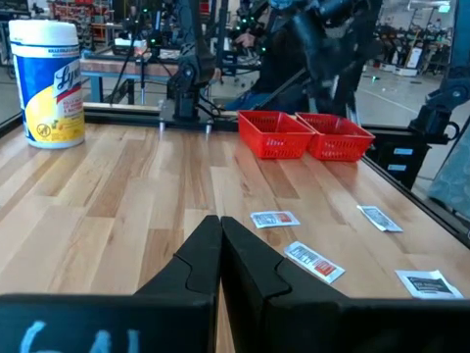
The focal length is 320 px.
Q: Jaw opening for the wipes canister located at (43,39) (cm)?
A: 10.3 centimetres
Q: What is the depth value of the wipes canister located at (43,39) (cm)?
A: 50.1 centimetres
